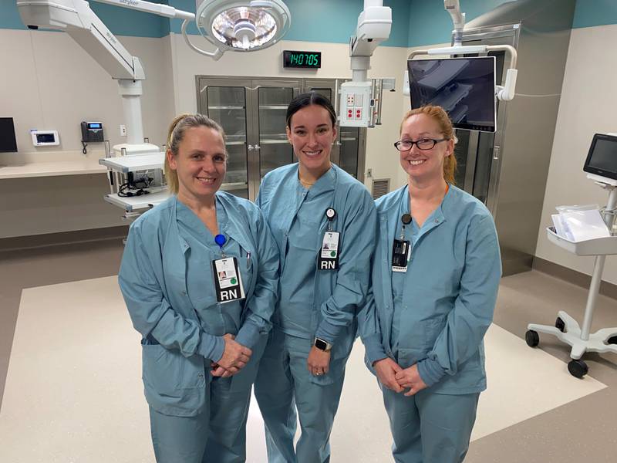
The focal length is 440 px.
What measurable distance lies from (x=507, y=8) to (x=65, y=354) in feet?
14.3

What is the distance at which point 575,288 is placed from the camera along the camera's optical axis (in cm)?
408

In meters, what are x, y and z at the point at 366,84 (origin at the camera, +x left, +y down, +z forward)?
(-0.30, -0.77, 2.30)

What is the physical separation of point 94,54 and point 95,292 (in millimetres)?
2048

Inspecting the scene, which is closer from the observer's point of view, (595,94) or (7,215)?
(595,94)

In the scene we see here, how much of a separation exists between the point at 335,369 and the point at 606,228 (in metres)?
1.99

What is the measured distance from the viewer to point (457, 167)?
470 cm

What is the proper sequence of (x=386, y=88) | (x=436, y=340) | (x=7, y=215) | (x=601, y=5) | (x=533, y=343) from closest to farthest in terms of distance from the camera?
1. (x=436, y=340)
2. (x=386, y=88)
3. (x=533, y=343)
4. (x=601, y=5)
5. (x=7, y=215)

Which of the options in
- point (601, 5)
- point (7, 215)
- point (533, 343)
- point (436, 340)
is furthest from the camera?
point (7, 215)

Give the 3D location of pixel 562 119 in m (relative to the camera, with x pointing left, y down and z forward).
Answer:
(-2.36, -1.04, 4.10)

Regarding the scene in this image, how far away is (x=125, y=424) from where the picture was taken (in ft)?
7.66

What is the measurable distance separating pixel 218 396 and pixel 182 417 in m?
0.16

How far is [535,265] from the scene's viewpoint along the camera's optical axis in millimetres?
4504

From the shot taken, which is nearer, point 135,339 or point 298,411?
point 298,411

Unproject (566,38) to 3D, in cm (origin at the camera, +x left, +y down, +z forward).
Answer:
(-229, -171, 392)

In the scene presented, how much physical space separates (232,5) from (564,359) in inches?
118

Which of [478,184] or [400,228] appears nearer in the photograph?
[400,228]

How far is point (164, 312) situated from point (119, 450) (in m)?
1.21

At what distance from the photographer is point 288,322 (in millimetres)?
1650

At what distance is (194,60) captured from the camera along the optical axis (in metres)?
4.66

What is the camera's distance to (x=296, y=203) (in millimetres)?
1657

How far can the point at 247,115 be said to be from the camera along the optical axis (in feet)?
16.4

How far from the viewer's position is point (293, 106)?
1.58 meters
